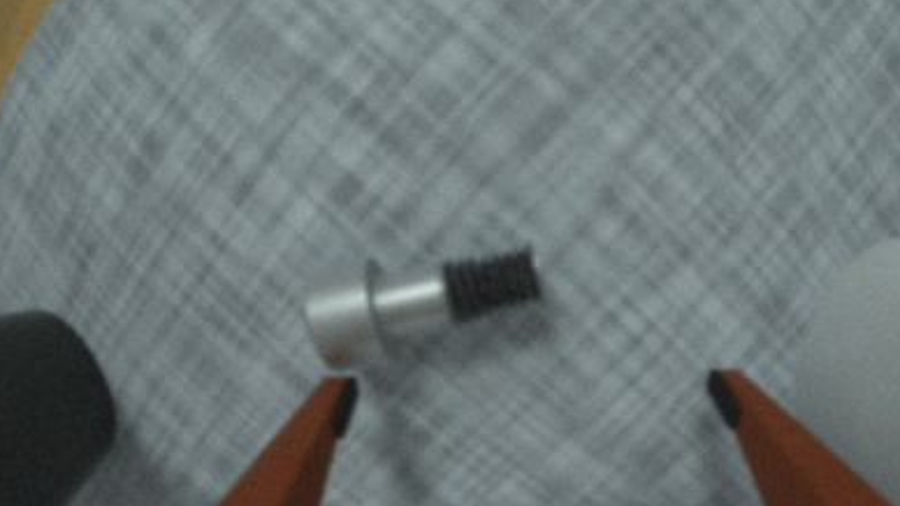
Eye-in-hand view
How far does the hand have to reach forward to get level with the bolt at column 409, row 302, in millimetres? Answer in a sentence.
For the fingertips to be even with the bolt at column 409, row 302, the arm must advance 5 millimetres.

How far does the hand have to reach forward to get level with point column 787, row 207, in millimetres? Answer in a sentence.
For the fingertips to be even with point column 787, row 207, the arm must advance 30 millimetres.

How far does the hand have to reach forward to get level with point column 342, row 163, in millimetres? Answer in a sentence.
For the fingertips to be even with point column 342, row 163, the arm must advance 31 millimetres.

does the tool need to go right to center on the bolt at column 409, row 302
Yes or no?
no

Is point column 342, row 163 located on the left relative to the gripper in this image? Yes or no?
yes

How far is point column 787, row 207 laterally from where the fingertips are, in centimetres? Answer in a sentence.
Centering the tool tip on point column 787, row 207 calls for a sideways translation of 7.2 centimetres to the right.

